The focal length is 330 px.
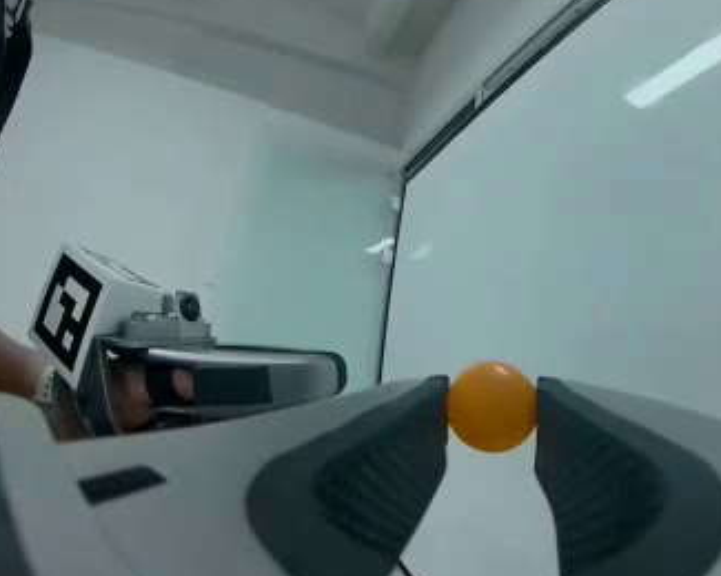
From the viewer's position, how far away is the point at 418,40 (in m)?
2.168

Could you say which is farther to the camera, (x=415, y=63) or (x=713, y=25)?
(x=415, y=63)

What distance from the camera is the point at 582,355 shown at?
26.6 cm

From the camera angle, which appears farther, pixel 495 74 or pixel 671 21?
pixel 495 74

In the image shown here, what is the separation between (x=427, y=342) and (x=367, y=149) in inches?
67.81

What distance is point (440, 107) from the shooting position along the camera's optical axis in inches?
63.61

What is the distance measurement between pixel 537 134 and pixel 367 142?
184.2 centimetres

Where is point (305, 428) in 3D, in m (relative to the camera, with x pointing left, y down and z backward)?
(0.013, 0.032, -0.079)

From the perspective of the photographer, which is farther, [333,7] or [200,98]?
[333,7]

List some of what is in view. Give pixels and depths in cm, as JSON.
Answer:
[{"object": "small orange round magnet", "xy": [491, 404], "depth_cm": 10.2}]

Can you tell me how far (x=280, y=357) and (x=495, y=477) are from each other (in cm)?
32.3

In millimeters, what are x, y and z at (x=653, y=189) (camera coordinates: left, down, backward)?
(-239, -75, -196)

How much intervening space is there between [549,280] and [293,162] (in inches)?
74.01

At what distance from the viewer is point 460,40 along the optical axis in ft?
5.026

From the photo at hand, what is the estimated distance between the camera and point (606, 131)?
247mm

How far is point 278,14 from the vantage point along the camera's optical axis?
2.164 metres

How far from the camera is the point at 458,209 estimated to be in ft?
1.854

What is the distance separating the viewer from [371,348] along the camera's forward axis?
1949 mm
